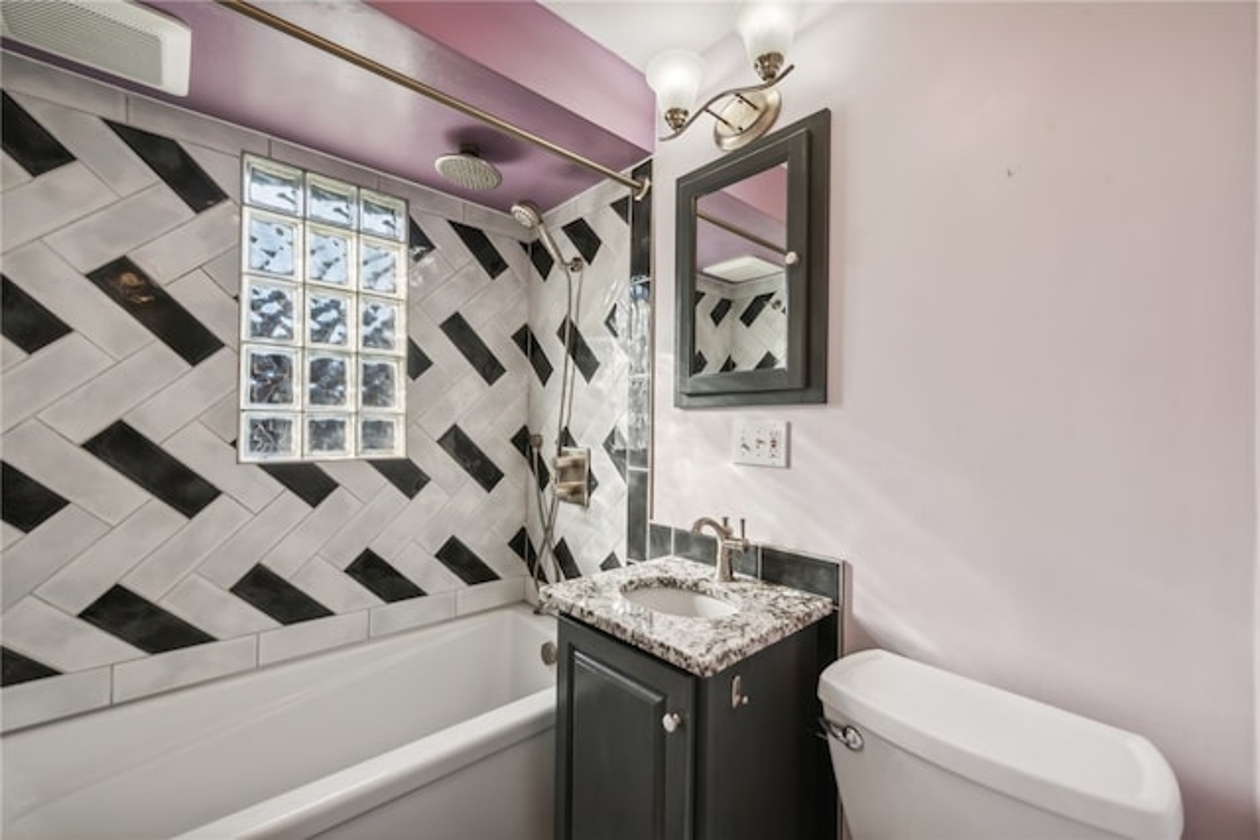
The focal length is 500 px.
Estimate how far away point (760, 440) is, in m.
1.294
